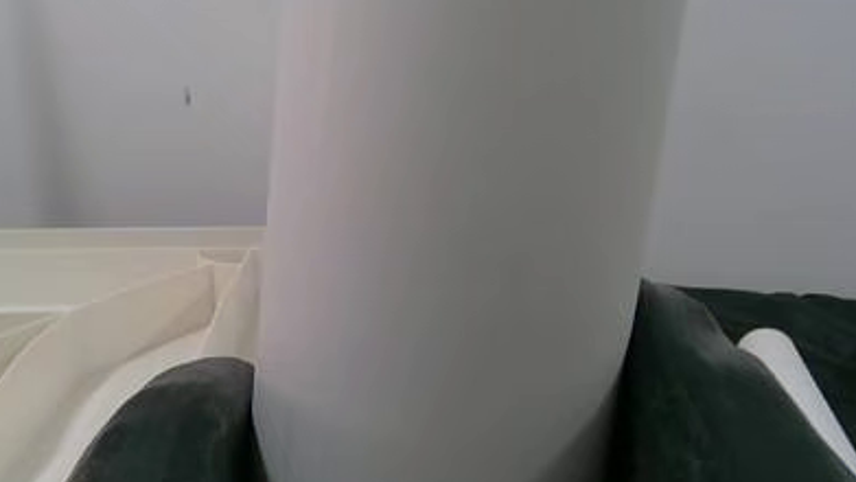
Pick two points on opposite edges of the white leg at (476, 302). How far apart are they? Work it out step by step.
Real size ~ 3.2 cm
Edges: (264, 285), (628, 315)
Size in pixels = sqrt((628 - 264)**2 + (315 - 285)**2) = 365 px
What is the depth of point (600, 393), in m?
0.076
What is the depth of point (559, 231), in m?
0.069
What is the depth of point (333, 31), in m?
0.071
